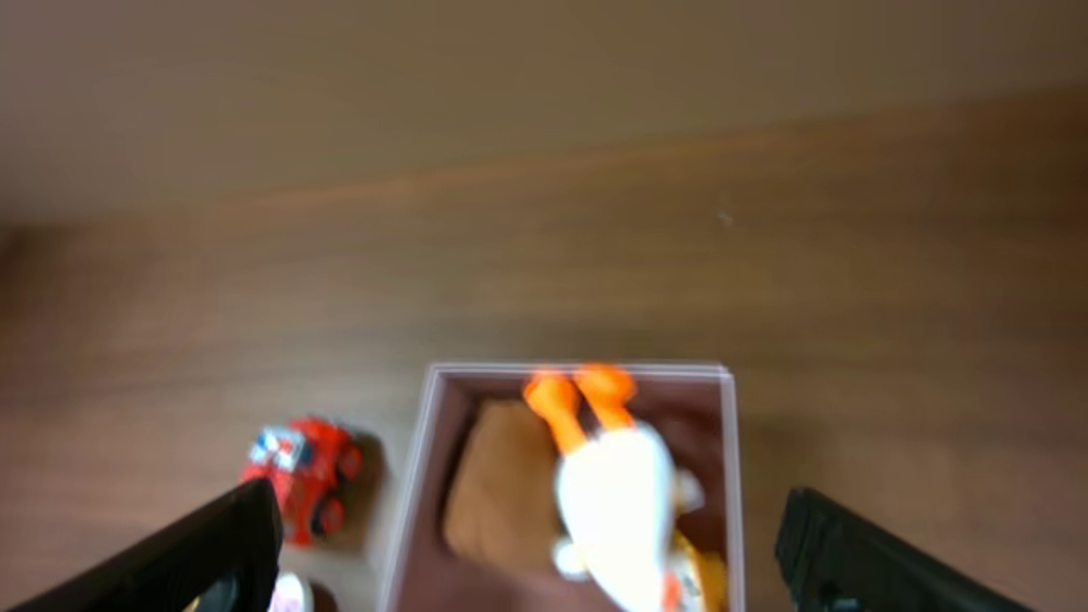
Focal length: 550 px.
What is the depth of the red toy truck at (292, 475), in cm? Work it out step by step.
True size ≈ 7.3 cm
Edge pixels: (249, 460), (342, 493)
Size in pixels = √((342 - 249)² + (493 - 460)²) = 99 px
Depth = focal length × true size / size in pixels = 550 × 7.3 / 99 = 40.6 cm
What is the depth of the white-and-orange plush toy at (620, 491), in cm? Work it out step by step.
True size ≈ 8.3 cm
Edge pixels: (559, 502), (693, 479)
Size in pixels = √((693 - 559)² + (502 - 479)²) = 136 px
Depth = focal length × true size / size in pixels = 550 × 8.3 / 136 = 33.6 cm
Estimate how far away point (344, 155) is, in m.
0.601
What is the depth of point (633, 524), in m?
0.316
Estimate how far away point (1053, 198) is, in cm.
40.4
